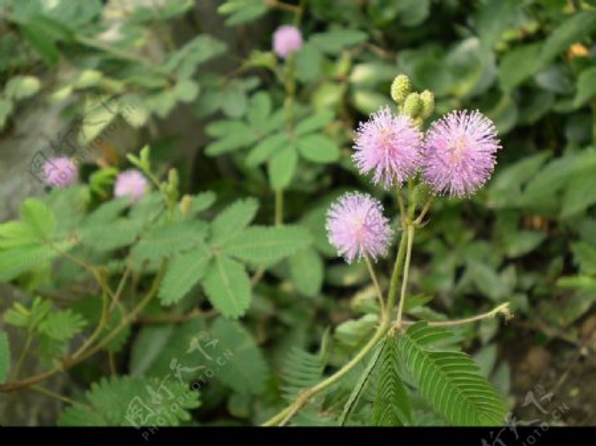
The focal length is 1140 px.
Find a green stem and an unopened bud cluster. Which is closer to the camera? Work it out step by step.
Green stem: at (327, 381), depth ≈ 29.4 cm
Unopened bud cluster: at (412, 99), depth ≈ 26.3 cm
Compare the depths: 26.3 < 29.4
Closer to the camera: unopened bud cluster
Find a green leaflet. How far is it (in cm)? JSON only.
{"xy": [131, 400], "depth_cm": 36.4}
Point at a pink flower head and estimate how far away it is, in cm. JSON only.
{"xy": [460, 152], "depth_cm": 25.8}
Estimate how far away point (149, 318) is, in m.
0.441
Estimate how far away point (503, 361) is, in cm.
46.3
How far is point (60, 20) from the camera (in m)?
0.467
